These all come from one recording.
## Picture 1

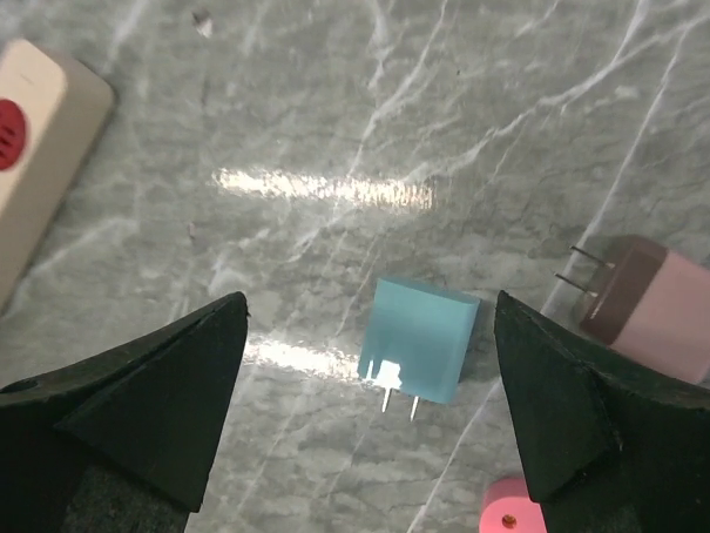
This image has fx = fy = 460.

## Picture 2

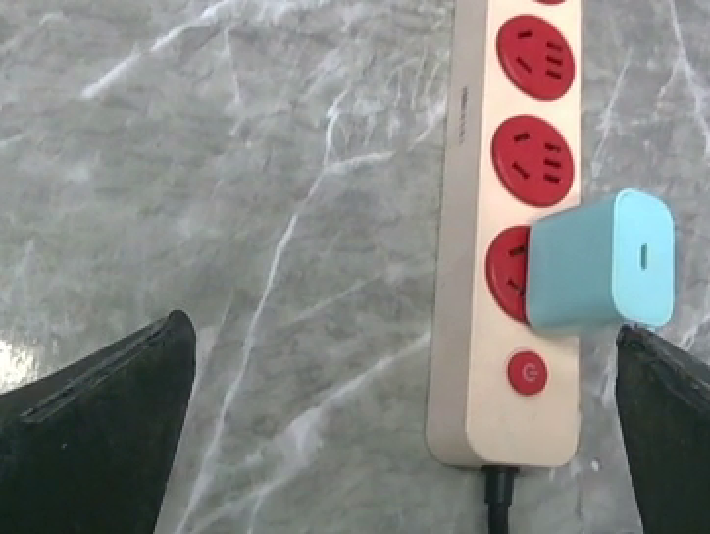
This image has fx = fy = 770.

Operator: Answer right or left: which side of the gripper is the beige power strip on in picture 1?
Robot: left
